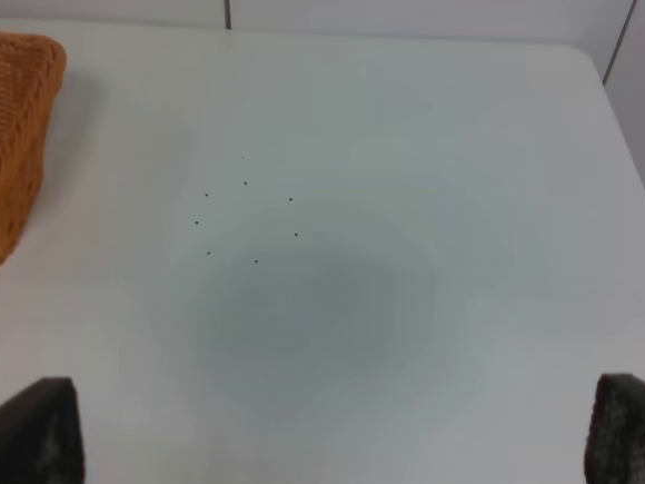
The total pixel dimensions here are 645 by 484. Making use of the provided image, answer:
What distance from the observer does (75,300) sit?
18.05 inches

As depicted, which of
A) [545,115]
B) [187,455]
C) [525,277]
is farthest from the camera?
[545,115]

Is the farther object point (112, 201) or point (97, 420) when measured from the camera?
point (112, 201)

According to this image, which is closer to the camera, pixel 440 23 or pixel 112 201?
pixel 112 201

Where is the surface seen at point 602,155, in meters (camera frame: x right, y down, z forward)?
(0.235, -0.073, 0.578)

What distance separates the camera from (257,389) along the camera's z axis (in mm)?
417

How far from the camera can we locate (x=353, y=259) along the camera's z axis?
49.0 centimetres

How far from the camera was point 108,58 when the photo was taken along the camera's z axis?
0.647 meters

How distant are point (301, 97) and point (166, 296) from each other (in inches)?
9.64

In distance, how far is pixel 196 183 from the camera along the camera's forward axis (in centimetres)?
53.8

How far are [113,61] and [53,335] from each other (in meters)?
0.308

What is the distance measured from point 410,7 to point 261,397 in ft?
1.439

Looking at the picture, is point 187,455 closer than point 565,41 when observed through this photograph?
Yes

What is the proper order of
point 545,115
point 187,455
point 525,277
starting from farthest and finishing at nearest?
point 545,115 > point 525,277 > point 187,455

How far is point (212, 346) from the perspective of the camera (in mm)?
437

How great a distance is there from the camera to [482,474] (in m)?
0.387

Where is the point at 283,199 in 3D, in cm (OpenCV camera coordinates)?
(-3.1, -3.3, 52.9)

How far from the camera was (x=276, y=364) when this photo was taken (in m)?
0.430

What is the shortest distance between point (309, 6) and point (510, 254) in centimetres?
34.0

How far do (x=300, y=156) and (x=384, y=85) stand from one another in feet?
0.420

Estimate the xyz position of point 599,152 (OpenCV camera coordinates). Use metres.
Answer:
(0.234, -0.075, 0.580)

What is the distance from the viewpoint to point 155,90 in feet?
2.020

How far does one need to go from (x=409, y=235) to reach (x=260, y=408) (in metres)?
0.178
